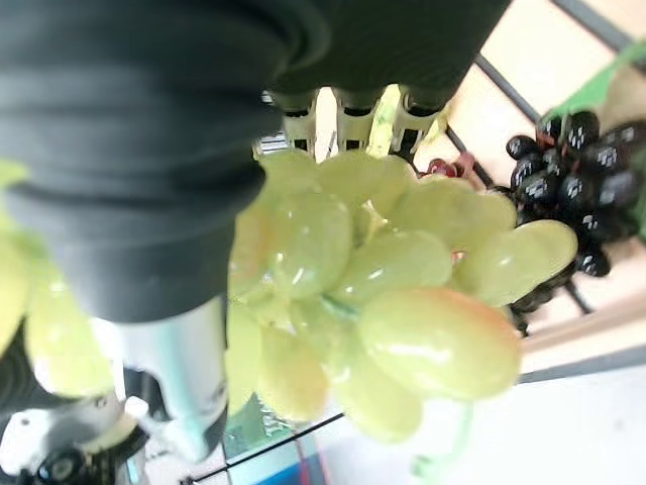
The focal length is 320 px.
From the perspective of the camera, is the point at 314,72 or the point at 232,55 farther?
the point at 314,72

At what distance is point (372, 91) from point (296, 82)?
1.9 centimetres

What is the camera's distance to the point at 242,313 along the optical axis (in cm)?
10.3

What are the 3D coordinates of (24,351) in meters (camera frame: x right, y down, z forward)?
(-0.122, 0.040, 0.137)

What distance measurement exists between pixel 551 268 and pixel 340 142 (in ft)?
0.311

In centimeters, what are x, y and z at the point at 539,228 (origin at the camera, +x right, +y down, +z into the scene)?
(8.4, -1.1, 11.5)

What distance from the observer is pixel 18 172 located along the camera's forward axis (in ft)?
0.199

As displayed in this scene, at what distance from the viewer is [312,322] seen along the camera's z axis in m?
0.091

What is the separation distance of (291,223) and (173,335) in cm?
4.0

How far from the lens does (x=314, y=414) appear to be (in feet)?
0.366

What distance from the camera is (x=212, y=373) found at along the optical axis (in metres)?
0.064

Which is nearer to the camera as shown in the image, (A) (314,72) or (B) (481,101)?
(A) (314,72)

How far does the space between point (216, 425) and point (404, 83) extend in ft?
0.299

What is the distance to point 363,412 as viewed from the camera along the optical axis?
95 mm

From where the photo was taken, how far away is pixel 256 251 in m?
0.084

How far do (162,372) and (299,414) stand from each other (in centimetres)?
6.6

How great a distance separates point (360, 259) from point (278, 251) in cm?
2.2

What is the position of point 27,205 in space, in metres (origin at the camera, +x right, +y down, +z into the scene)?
(-0.036, -0.007, 0.041)

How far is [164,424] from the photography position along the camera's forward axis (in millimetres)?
65

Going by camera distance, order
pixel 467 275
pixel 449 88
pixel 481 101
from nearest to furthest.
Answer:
pixel 449 88 < pixel 467 275 < pixel 481 101

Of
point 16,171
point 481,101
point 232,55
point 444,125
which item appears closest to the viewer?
point 232,55

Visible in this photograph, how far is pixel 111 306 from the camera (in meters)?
0.050

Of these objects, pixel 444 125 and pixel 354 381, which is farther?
pixel 444 125
